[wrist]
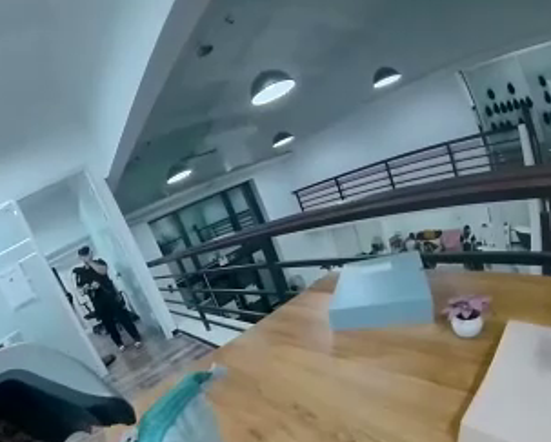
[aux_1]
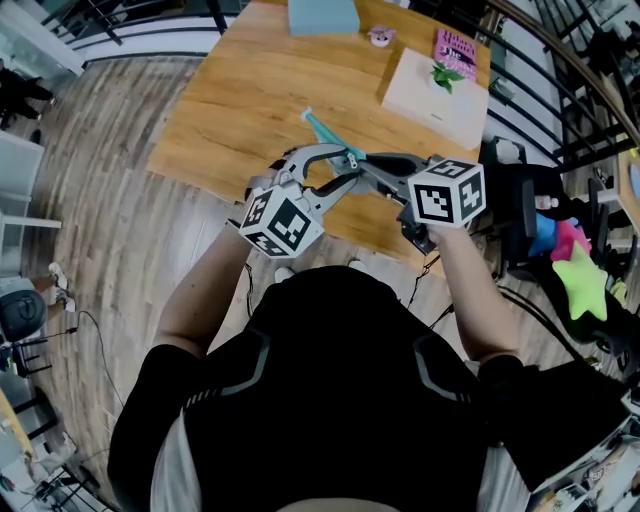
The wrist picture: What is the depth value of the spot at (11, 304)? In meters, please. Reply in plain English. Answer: The spot at (11, 304) appears at a camera distance of 1.85 meters.
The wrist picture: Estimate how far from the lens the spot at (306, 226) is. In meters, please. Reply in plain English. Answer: As far as I can tell, the spot at (306, 226) is 1.33 meters from the camera.
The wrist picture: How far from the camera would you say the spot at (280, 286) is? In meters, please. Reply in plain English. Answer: The camera is separated from the spot at (280, 286) by 1.61 meters.
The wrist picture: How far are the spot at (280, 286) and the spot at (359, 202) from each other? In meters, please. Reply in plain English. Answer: The 3D distance between the spot at (280, 286) and the spot at (359, 202) comes to 0.71 meters.
